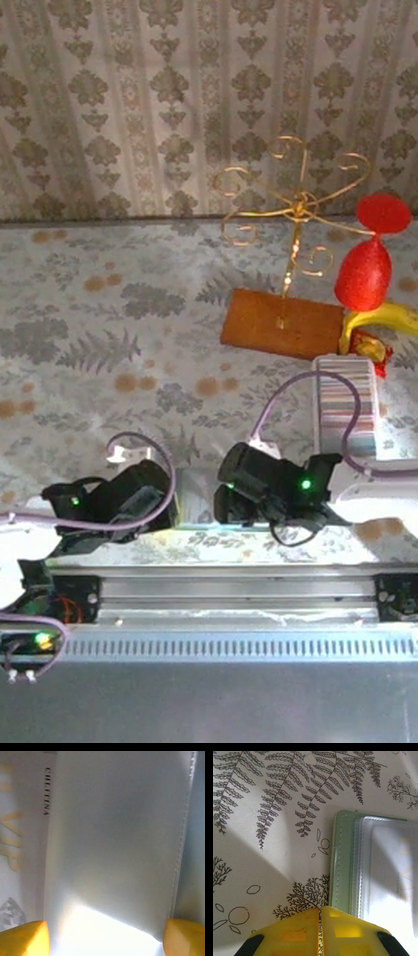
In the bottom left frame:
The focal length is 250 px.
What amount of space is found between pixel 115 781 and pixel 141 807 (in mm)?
12

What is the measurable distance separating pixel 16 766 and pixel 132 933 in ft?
0.261

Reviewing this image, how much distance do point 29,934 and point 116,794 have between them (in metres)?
0.053

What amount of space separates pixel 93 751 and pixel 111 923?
0.062 m

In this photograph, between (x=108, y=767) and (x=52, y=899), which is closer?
(x=108, y=767)

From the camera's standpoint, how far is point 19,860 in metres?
0.109

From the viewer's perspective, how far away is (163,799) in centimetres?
7.9

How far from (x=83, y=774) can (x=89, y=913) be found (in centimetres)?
5.2

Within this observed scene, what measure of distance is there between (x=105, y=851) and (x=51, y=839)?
2.3 centimetres

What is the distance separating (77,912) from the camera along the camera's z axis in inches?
3.89

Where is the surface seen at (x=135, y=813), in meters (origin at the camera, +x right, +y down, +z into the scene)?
(0.011, -0.013, 0.083)

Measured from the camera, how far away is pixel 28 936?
3.14 inches

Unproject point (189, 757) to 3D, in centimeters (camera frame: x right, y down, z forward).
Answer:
(2.6, -2.9, 7.3)

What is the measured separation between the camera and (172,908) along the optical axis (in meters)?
0.090

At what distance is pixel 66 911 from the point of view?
100mm

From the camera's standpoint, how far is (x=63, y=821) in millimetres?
91

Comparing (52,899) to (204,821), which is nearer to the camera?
(204,821)

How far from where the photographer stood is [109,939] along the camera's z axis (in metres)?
0.099

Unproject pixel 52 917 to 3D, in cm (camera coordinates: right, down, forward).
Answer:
(-2.1, 2.6, 10.4)

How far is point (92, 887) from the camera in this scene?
0.309 ft
